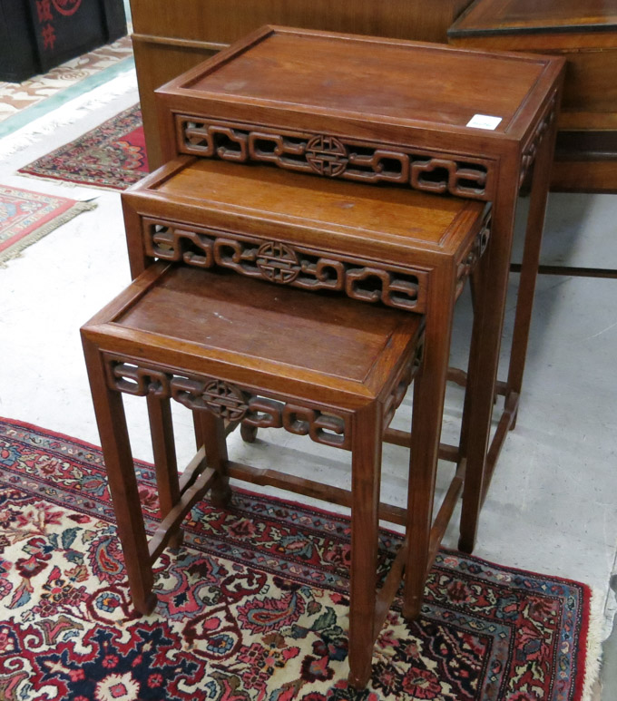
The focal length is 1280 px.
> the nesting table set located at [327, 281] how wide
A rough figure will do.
0.5 m.
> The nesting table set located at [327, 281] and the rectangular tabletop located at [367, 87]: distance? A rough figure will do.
0.3 m.
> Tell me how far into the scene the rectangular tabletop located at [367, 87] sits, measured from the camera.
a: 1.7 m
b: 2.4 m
a
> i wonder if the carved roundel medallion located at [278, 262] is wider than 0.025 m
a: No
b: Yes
b
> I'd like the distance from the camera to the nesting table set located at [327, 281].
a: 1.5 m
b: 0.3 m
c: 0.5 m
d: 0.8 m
a
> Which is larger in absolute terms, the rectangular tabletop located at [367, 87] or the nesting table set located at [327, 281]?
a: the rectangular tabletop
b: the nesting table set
b
